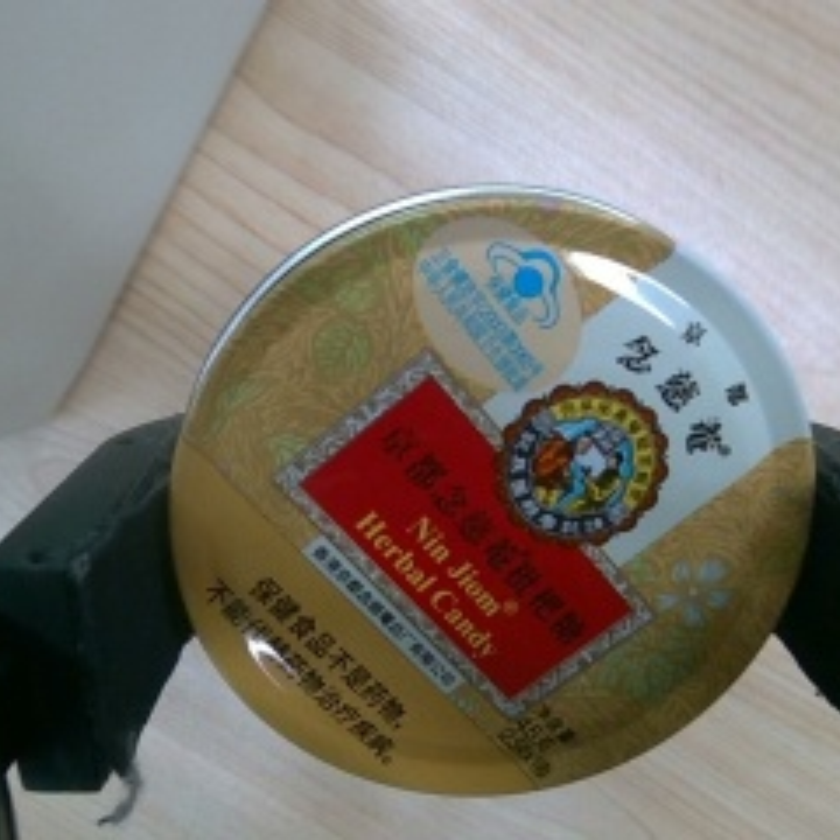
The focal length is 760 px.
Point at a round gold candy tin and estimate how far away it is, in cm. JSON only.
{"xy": [491, 488], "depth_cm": 7.7}
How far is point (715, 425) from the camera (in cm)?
7.6
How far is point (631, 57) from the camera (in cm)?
18.1
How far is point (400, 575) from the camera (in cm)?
8.0
